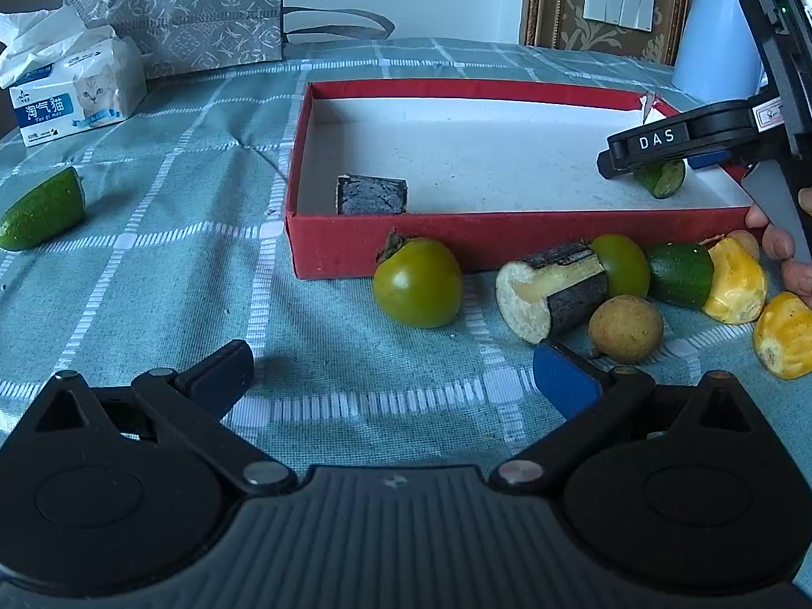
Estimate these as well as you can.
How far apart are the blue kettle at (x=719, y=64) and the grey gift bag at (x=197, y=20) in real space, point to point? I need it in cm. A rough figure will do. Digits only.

72

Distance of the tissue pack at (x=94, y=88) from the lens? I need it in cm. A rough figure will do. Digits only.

32

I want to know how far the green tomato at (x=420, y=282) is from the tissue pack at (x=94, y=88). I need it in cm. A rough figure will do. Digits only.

37

